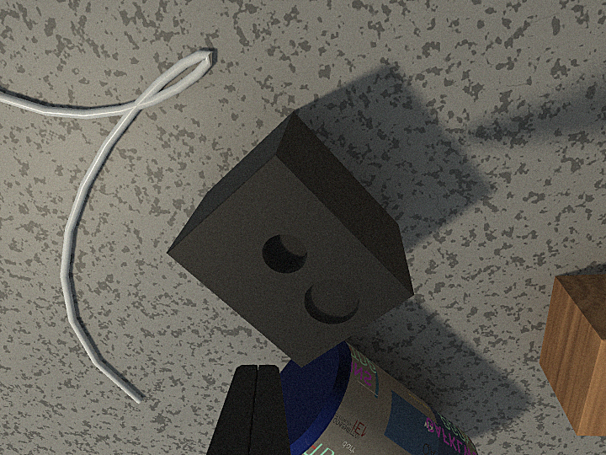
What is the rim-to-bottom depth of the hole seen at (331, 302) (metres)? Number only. 0.004
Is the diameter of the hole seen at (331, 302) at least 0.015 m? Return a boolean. True
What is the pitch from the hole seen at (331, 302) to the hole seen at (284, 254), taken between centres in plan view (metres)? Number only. 0.029
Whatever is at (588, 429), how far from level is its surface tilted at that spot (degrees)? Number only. 0
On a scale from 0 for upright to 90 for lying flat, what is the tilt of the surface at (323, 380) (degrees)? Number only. 0
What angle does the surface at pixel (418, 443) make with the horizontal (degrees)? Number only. 63
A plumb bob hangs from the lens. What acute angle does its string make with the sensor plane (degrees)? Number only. 62
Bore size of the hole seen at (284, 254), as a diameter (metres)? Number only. 0.018
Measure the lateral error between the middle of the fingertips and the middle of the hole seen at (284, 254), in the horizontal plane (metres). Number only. 0.010
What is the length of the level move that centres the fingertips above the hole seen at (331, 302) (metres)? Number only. 0.024
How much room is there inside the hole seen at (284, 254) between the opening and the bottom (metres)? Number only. 0.009
